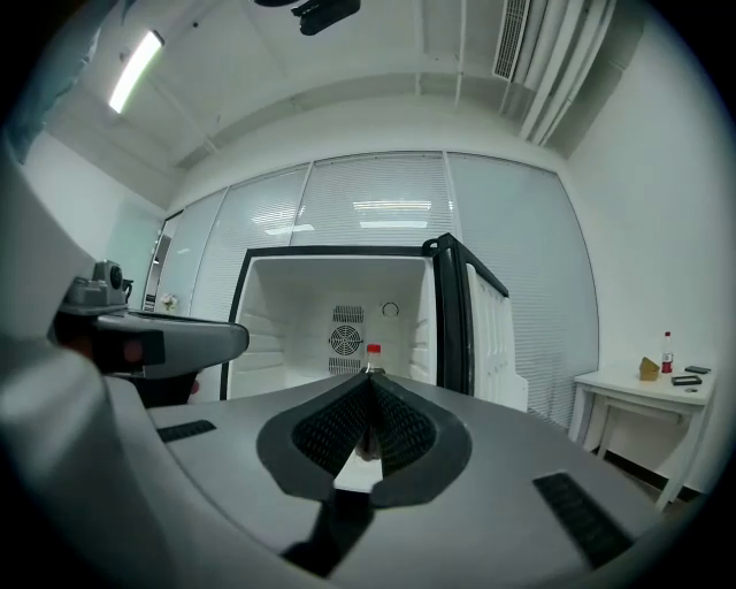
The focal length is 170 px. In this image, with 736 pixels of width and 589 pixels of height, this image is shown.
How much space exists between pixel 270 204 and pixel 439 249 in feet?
4.890

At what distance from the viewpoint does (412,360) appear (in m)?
0.378

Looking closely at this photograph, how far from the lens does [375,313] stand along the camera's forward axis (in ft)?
1.616

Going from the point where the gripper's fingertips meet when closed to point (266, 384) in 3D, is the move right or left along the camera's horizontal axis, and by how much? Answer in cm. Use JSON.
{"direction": "left", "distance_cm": 25.3}

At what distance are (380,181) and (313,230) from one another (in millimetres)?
576

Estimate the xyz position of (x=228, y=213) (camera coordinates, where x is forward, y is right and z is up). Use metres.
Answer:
(1.335, -1.404, 0.751)

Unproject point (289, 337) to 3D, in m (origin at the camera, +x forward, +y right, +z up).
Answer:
(0.472, -0.242, -0.139)

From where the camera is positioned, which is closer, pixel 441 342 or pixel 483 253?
pixel 441 342

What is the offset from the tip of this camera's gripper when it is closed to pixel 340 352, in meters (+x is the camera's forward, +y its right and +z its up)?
(0.349, -0.077, -0.118)

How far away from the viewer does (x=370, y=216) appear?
1.045 meters

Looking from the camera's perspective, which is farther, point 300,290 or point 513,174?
point 513,174

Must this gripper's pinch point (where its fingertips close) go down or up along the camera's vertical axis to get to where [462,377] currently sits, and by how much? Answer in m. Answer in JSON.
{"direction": "down", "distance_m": 0.068}

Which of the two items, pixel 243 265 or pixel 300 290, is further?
pixel 300 290

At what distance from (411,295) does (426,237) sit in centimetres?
67.1

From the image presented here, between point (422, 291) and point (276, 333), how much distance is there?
376 mm

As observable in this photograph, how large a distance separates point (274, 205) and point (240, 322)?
1304mm

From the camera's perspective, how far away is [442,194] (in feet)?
3.285

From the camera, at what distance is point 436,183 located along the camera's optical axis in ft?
3.367

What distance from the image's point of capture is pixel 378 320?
487 millimetres

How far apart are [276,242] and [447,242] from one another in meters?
1.203

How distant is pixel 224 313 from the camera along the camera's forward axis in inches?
42.68

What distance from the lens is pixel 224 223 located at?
1.308 metres

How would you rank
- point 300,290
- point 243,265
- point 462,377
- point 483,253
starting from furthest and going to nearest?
1. point 483,253
2. point 300,290
3. point 243,265
4. point 462,377

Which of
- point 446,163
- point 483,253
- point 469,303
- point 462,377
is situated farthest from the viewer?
point 446,163

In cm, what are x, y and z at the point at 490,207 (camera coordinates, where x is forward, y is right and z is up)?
(92.9, 76.0, 52.9)

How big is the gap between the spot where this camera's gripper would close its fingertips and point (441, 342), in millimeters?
194

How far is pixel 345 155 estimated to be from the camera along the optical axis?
3.911 ft
